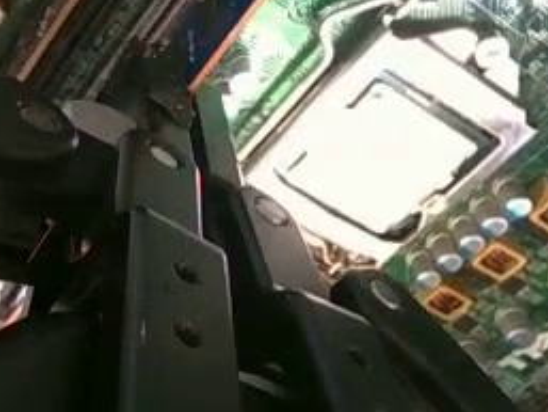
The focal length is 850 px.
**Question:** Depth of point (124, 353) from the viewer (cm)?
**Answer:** 8 centimetres

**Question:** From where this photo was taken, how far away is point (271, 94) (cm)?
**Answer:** 19 centimetres

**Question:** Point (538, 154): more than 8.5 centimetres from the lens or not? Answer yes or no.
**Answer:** yes

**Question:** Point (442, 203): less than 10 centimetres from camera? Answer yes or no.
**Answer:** no

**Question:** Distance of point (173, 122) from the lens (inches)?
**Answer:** 5 inches

